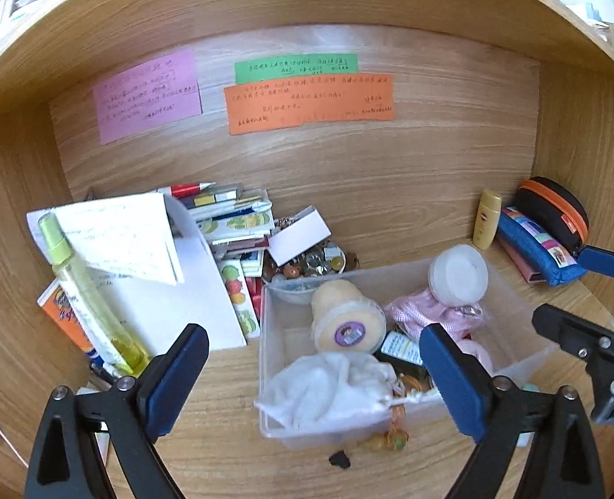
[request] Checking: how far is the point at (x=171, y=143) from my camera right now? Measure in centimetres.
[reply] 28.8 centimetres
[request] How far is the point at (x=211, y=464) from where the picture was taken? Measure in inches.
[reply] 7.1 inches
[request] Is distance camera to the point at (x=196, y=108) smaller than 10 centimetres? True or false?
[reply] False
